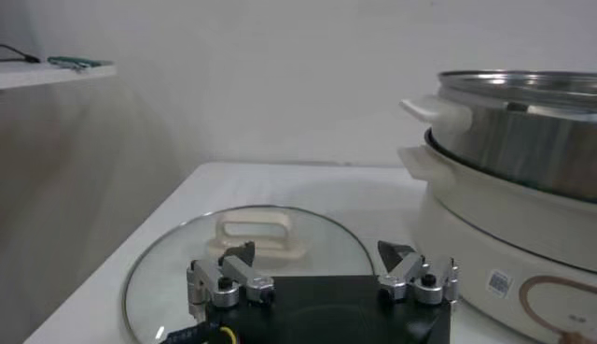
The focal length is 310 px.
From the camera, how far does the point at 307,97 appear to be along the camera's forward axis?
2.071 ft

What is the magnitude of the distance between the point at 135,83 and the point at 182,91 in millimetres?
99

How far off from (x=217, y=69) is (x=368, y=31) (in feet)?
1.001

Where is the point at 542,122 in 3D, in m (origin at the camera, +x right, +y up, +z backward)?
(0.173, 0.037, -0.217)

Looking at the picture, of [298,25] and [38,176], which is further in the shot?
[38,176]

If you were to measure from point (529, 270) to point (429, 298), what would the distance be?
6.58 inches

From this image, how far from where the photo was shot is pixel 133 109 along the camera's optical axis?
0.656m

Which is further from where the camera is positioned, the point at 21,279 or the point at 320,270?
the point at 21,279

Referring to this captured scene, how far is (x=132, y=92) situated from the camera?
642 mm

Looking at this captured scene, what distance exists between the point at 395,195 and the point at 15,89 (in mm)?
814

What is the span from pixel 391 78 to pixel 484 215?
40.5 cm

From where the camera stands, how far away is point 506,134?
23.9 centimetres

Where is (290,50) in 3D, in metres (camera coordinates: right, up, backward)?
(-0.021, 0.243, -0.597)

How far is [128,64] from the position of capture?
0.621 m

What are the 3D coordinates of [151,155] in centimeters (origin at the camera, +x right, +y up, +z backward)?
(-34.1, 4.4, -69.5)

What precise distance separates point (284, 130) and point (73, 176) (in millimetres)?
520

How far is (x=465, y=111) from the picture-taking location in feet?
0.879

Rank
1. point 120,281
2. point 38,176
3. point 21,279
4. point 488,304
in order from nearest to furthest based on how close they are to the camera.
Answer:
point 488,304, point 120,281, point 38,176, point 21,279

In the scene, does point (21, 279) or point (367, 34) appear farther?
point (21, 279)

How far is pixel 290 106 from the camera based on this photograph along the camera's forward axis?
2.096 feet

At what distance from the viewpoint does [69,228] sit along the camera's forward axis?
776 millimetres

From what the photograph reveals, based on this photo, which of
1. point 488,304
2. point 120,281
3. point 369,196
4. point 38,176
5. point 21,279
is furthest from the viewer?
point 21,279

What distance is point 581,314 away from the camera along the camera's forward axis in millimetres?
235
